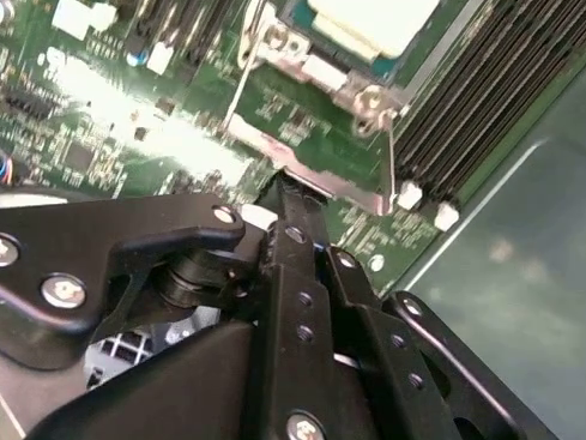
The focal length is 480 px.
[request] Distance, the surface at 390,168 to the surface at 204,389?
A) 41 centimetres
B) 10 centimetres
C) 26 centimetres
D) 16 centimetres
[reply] D
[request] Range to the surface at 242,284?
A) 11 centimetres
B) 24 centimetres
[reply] A
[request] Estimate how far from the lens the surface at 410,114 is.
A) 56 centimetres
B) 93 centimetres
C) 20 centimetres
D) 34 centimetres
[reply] C
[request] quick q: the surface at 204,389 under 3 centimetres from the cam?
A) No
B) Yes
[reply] A
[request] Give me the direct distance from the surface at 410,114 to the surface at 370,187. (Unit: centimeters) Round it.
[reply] 4 centimetres
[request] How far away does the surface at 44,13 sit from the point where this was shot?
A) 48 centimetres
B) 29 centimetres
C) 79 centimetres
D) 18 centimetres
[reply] D
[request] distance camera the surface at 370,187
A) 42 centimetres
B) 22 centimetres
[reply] B
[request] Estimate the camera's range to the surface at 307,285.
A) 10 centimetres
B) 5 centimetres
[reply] A
